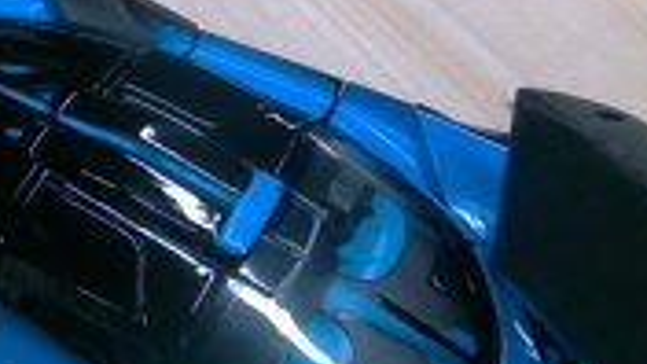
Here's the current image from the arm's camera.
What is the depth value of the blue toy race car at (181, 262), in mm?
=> ~96 mm
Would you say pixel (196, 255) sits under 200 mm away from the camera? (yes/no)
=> yes
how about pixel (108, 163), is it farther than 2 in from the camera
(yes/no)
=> yes
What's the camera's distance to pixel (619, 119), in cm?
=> ~9 cm
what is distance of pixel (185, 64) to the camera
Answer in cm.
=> ~11 cm
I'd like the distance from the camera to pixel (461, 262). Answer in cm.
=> ~10 cm
